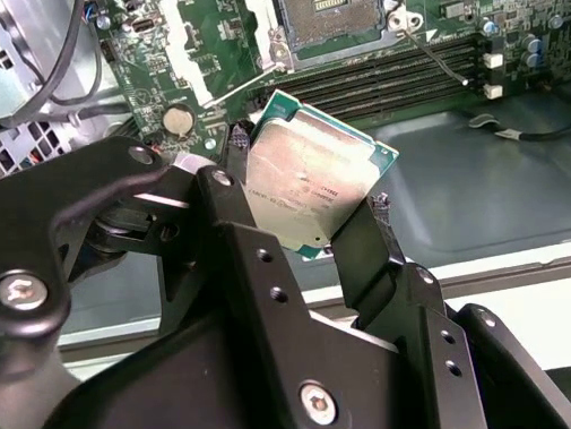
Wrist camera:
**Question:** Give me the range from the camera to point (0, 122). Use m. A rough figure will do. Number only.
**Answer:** 0.23

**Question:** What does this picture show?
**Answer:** A black robotic gripper holds a computer processor above an open computer case with a green circuit board inside.

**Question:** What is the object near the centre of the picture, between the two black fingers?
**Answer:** A computer processor

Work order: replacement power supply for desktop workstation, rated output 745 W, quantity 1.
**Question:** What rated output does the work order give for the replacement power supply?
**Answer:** The rated output is 745 W.

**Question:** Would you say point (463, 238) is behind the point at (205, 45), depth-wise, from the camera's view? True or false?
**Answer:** False.

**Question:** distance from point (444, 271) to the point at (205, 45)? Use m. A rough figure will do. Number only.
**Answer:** 0.19

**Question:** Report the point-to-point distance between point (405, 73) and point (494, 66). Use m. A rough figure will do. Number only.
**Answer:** 0.05

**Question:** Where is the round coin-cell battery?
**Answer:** The coin-cell battery is on the green circuit board.

